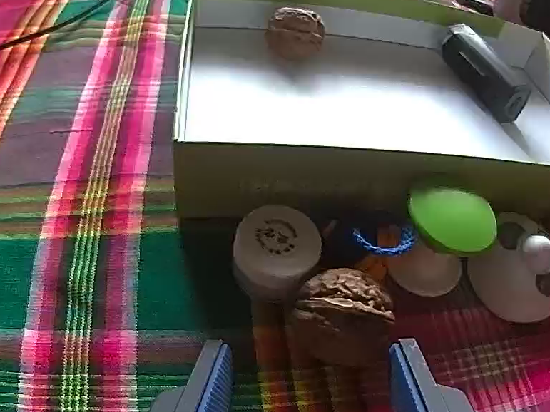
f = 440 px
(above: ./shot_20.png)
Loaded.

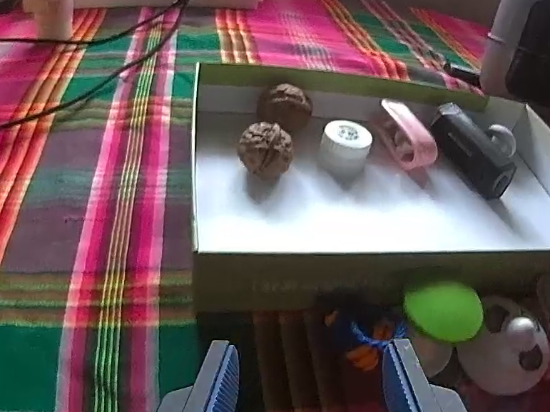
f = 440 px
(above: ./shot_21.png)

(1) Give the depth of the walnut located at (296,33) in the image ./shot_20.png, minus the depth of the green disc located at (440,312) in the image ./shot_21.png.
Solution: 54 millimetres
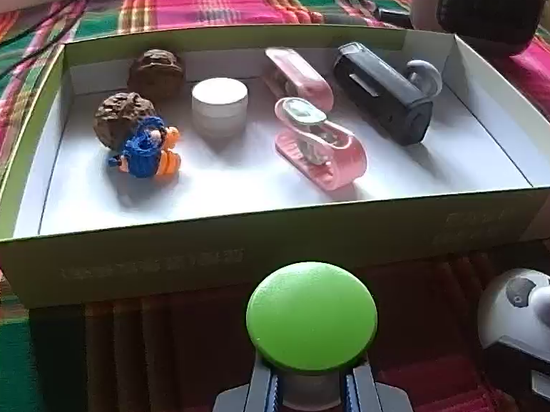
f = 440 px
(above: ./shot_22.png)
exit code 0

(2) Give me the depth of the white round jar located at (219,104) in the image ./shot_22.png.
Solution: 193 millimetres
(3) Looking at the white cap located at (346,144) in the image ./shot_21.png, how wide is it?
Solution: 27 millimetres
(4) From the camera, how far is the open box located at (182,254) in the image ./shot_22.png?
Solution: 131 millimetres
